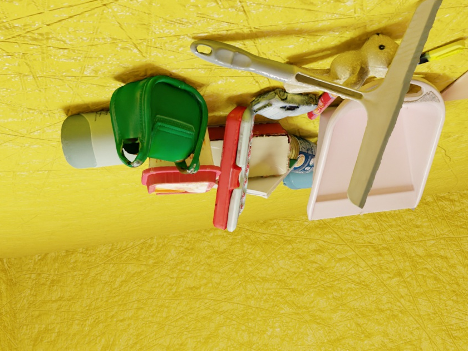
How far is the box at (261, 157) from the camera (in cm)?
89.8
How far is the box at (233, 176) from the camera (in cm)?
82.5
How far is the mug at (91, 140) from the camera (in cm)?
76.8
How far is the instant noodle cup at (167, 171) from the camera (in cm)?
78.9
